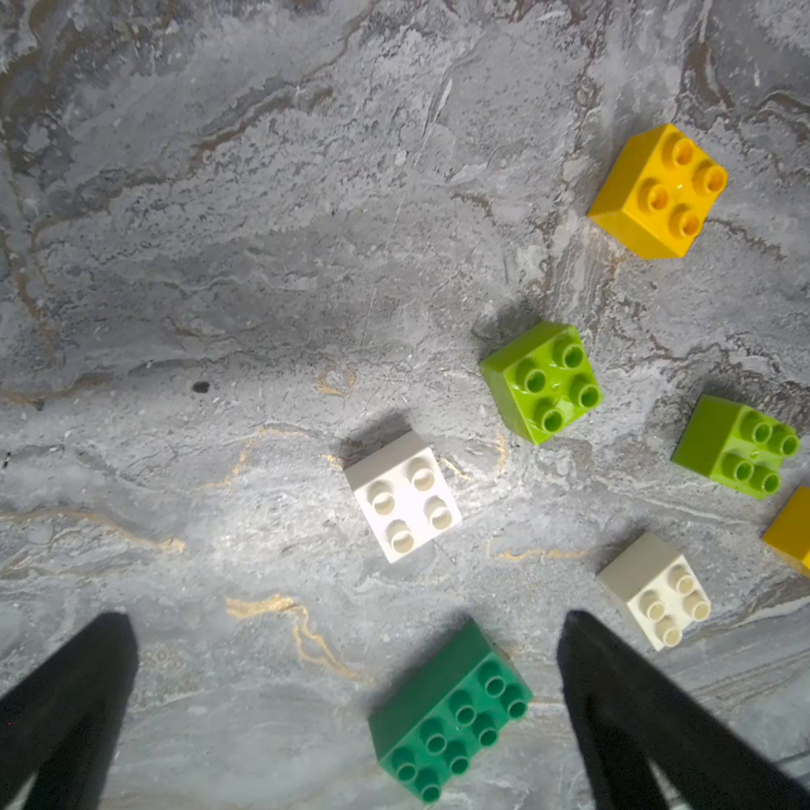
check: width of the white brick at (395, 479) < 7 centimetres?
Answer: Yes.
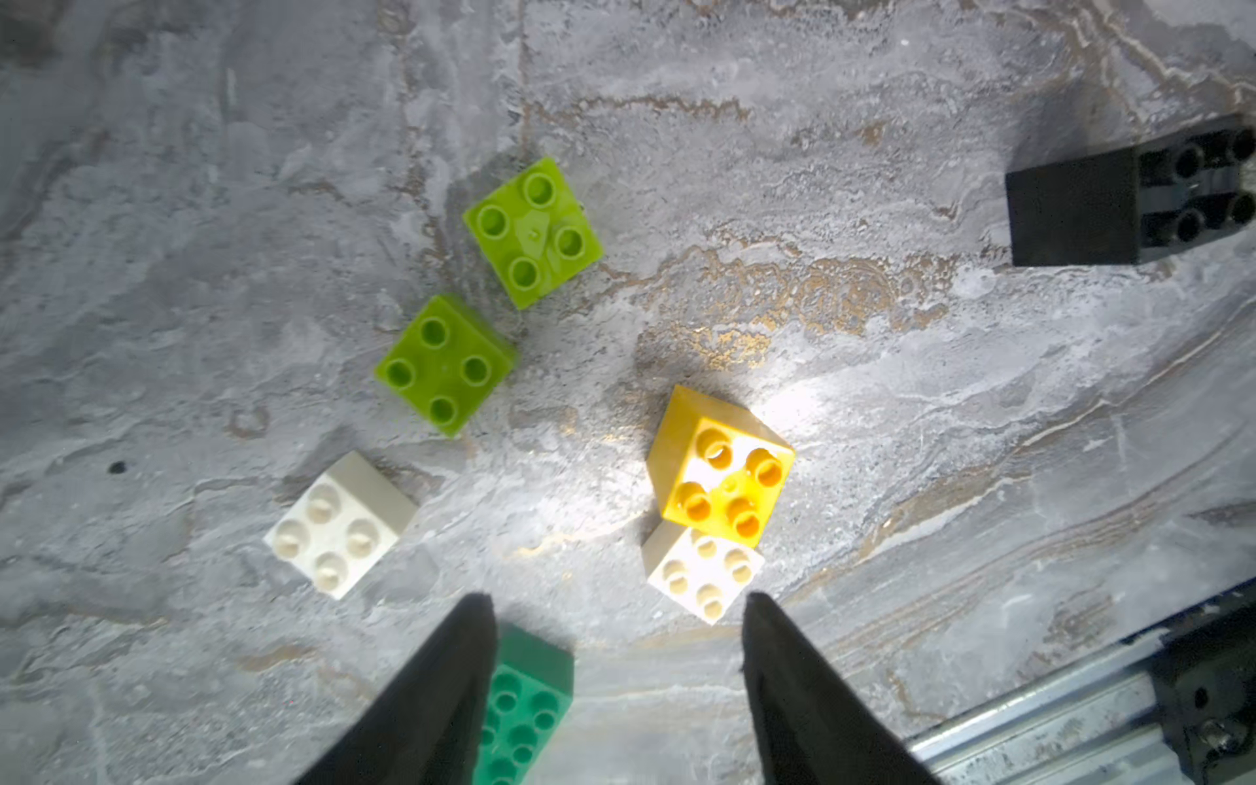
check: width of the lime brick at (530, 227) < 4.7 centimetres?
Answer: Yes.
